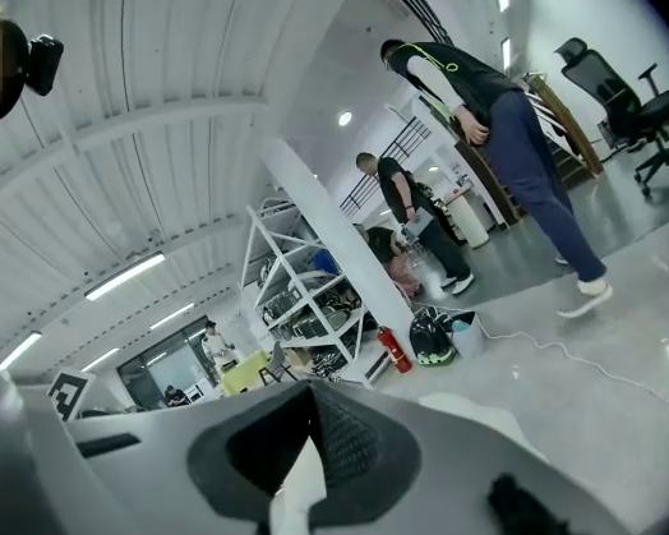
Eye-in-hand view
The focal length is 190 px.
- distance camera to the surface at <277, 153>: 1.9 m.
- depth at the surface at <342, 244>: 1.8 m.
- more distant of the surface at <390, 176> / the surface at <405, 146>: The surface at <405, 146>.
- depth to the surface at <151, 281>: 2.8 m.
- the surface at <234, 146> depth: 1.9 m.
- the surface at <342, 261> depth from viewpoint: 1.8 m.
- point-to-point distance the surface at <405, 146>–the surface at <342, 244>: 6.5 m.
